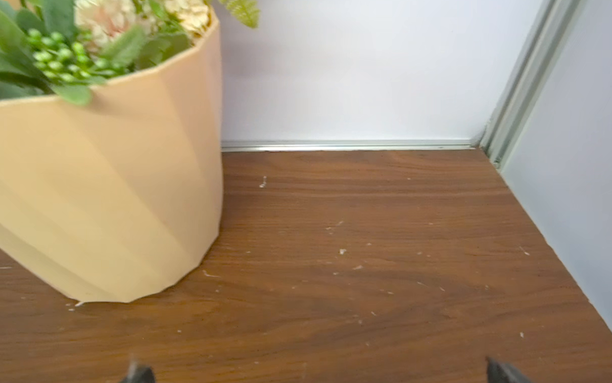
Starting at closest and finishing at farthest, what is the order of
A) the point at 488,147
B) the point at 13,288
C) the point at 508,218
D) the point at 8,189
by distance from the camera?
the point at 8,189
the point at 13,288
the point at 508,218
the point at 488,147

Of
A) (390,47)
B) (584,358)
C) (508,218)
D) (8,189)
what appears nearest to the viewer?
(8,189)

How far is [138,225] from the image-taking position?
0.23 meters

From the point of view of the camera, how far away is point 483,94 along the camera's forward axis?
0.46 m

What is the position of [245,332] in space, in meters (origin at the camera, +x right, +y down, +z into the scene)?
(-0.049, 0.107, 0.278)

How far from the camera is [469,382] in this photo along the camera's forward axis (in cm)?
25.7

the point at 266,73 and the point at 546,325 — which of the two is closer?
the point at 546,325

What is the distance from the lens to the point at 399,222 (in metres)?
0.37

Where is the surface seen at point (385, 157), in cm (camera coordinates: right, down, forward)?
(10.7, -4.3, 45.6)

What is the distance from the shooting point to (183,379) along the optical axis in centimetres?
25.0

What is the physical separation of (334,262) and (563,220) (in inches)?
10.88

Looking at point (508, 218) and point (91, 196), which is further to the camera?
point (508, 218)

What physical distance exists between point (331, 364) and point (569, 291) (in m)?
0.24

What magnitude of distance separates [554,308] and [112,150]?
1.212 feet

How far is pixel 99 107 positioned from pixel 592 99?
44.4 centimetres

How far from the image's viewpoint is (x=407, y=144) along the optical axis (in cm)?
49.1

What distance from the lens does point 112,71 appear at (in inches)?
7.11

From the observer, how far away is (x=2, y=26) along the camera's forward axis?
0.16m

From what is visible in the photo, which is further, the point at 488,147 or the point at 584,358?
the point at 488,147

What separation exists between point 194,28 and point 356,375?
265mm

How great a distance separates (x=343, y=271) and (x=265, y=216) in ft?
0.34

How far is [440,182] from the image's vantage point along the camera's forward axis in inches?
16.72

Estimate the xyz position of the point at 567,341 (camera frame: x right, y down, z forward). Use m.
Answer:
(0.221, 0.118, 0.283)
